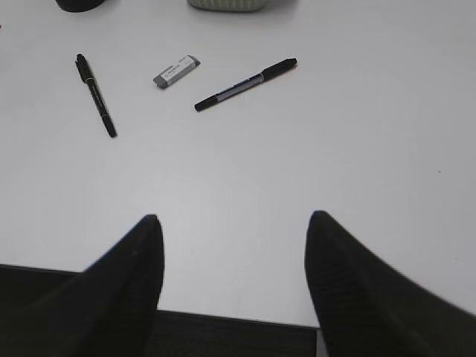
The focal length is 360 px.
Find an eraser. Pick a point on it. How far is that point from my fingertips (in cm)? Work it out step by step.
Where the fingertips would meet: at (235, 241), depth ≈ 12.1 cm
Eraser: at (177, 72), depth ≈ 44.3 cm
Ahead = object depth − fingertip depth = 44.3 − 12.1 = 32.2 cm
Right of the fingertips ≈ -7.4 cm
Down from the fingertips ≈ -13.7 cm
Total distance = √(ahead² + right² + down²) = √(32.2² + (-7.4)² + (-13.7)²) = 35.8 cm
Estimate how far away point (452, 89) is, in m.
0.42
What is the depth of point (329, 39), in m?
0.47
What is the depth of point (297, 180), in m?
0.37
